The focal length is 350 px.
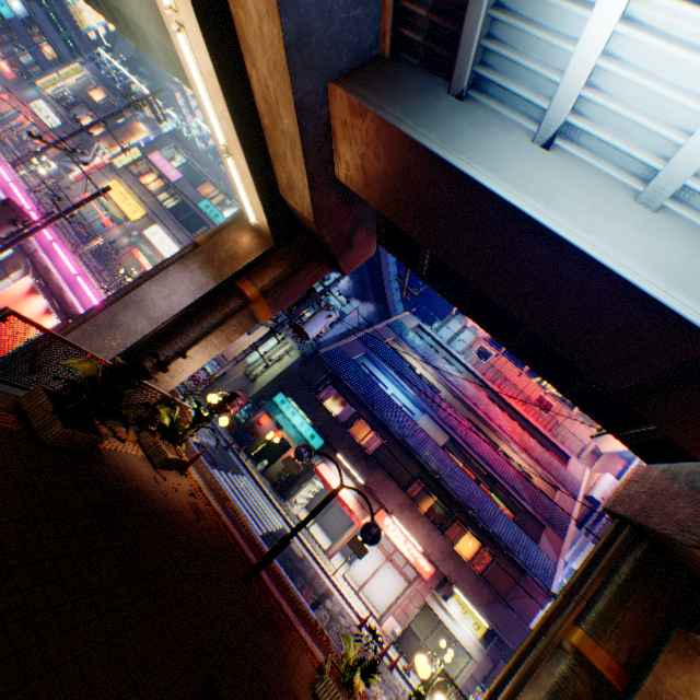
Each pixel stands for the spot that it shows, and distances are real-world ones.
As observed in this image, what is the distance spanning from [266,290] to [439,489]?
16054mm

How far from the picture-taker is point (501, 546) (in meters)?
18.1

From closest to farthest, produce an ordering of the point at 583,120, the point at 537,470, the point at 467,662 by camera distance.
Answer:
1. the point at 583,120
2. the point at 467,662
3. the point at 537,470

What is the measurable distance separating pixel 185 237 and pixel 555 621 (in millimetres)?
31050

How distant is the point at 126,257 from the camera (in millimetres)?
28297

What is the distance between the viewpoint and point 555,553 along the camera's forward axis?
1902 centimetres

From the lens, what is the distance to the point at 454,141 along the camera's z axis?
5.67 meters

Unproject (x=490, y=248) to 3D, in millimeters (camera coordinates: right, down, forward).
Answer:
(2420, -1742, 6027)

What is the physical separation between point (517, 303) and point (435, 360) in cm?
2116

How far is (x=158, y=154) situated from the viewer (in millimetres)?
32031

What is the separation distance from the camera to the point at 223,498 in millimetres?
12008

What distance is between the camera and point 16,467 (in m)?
4.93

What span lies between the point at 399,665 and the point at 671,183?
19965mm

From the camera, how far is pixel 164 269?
10.8 meters

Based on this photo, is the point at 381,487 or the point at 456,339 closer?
the point at 381,487

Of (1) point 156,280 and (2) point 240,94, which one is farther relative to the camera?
(1) point 156,280

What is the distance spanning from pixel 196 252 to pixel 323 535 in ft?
67.0

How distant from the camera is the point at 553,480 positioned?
23000mm

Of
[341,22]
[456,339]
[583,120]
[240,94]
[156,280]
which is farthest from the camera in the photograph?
[456,339]

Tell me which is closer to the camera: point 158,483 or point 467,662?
point 158,483

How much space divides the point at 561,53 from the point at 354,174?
397 cm

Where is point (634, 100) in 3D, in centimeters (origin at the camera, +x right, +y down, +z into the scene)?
(375, -329, 461)

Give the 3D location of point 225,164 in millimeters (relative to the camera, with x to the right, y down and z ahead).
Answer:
(-3248, -4850, 9156)
